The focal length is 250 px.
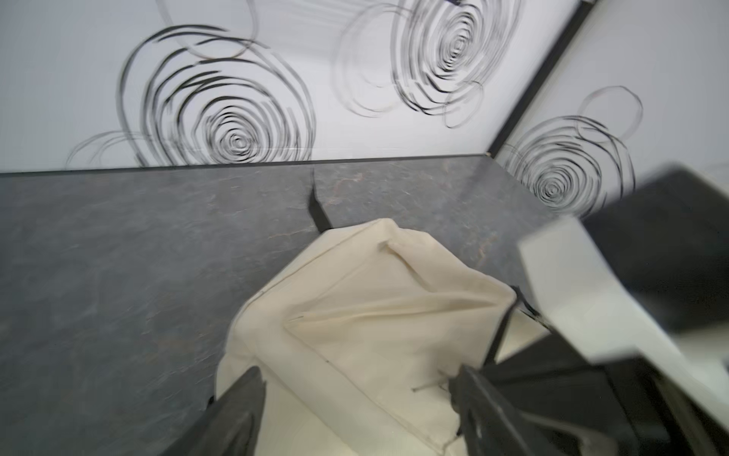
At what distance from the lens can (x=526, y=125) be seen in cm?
76.7

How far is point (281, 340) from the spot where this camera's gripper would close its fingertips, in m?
0.175

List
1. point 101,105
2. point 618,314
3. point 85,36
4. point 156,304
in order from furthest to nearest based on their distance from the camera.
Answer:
point 101,105, point 85,36, point 156,304, point 618,314

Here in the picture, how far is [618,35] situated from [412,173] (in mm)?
538

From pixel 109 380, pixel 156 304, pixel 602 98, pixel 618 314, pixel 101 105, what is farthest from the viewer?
pixel 602 98

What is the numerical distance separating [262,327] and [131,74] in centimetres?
40.9

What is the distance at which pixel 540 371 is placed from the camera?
4.97 inches

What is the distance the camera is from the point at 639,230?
0.066 meters

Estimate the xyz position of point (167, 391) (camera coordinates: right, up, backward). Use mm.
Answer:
(-186, -144, -243)

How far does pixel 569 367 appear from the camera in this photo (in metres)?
0.119

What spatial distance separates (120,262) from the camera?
1.023ft

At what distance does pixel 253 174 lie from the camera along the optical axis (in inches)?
18.76

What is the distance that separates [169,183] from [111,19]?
0.204 meters

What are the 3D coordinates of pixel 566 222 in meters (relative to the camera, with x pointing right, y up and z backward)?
(0.067, 0.002, -0.083)

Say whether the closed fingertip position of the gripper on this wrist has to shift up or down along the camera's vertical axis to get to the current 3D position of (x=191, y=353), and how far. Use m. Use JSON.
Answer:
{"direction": "down", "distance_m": 0.070}

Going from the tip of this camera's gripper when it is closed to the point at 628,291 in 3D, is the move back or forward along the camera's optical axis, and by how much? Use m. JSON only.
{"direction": "back", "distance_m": 0.034}

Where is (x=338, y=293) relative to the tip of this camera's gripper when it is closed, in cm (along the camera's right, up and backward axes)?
(-2.8, -2.0, -21.0)

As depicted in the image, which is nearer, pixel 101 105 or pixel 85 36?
pixel 85 36

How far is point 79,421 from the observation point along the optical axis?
21.7cm

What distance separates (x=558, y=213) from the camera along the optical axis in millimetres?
728

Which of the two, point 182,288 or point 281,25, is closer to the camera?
point 182,288

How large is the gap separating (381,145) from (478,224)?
0.965 ft

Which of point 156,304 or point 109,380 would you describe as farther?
point 156,304

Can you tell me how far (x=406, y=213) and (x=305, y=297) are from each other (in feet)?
0.970

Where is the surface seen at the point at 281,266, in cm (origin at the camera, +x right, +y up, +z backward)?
(-11.4, -4.8, -36.3)

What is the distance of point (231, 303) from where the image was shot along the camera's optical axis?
1.023 feet
